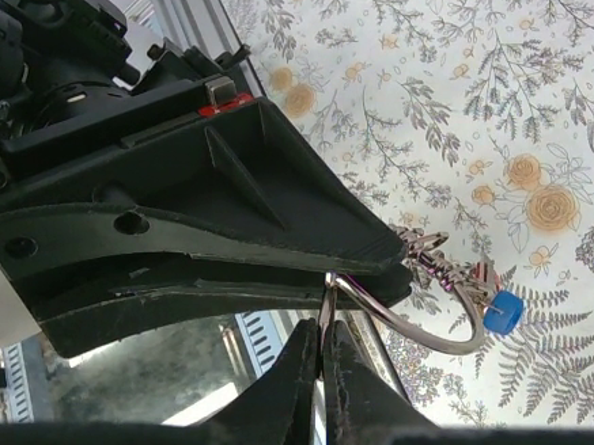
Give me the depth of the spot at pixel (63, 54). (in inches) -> 10.5 in
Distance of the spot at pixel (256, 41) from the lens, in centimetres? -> 64.9 cm
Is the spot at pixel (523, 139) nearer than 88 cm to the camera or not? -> yes
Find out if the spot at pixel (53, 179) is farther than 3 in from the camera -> yes
